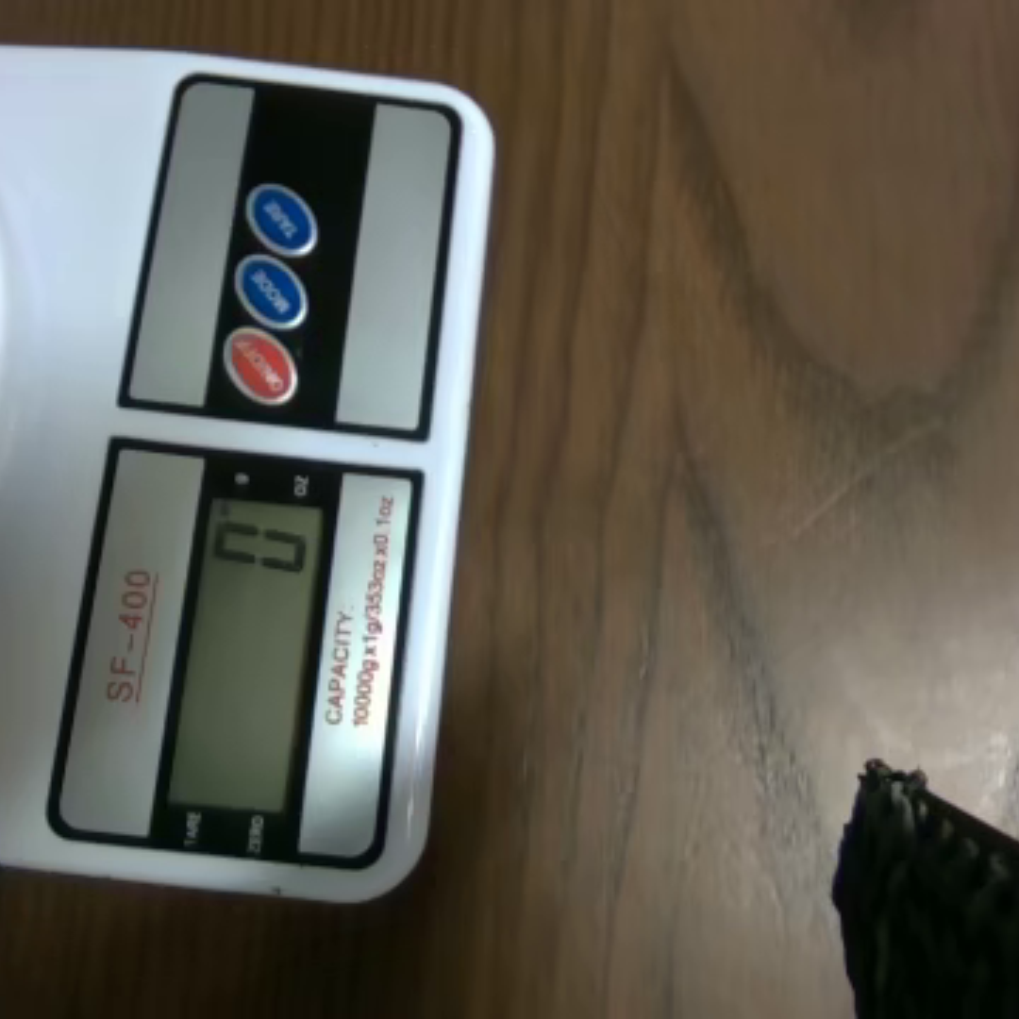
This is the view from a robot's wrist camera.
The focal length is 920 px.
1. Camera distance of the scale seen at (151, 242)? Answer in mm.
The scale seen at (151, 242) lies at roughly 171 mm from the camera.
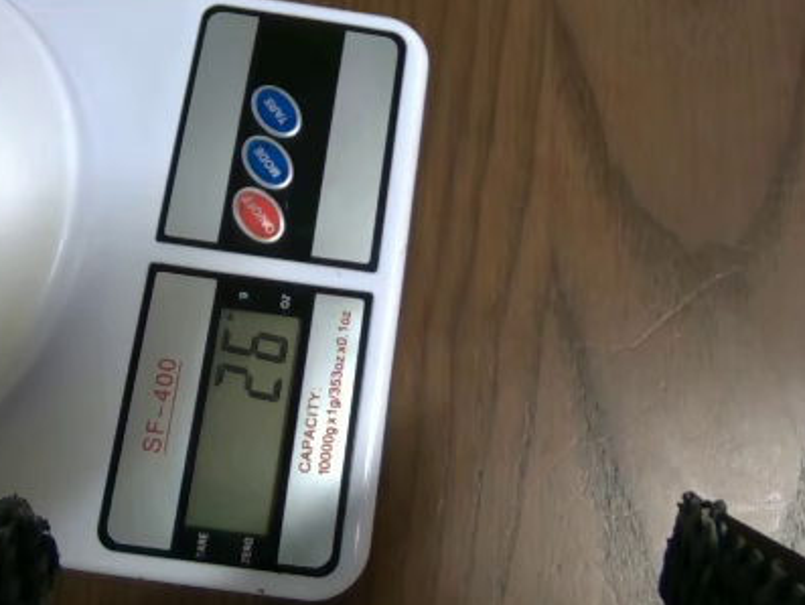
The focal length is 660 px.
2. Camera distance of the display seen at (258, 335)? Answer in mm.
The display seen at (258, 335) lies at roughly 161 mm from the camera.
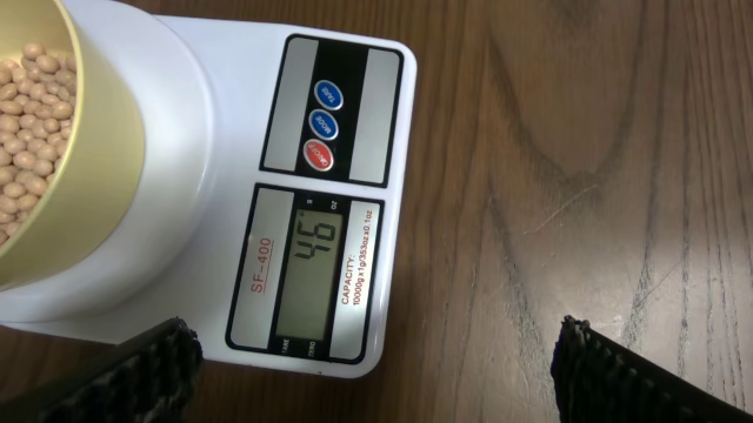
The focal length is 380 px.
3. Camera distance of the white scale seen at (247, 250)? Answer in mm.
The white scale seen at (247, 250) lies at roughly 158 mm from the camera.
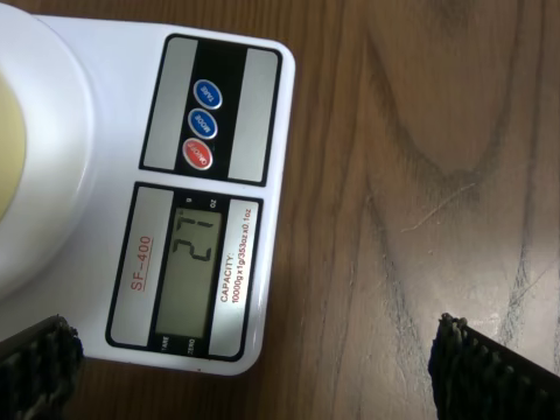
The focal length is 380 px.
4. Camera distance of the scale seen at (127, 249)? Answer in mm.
The scale seen at (127, 249) lies at roughly 158 mm from the camera.
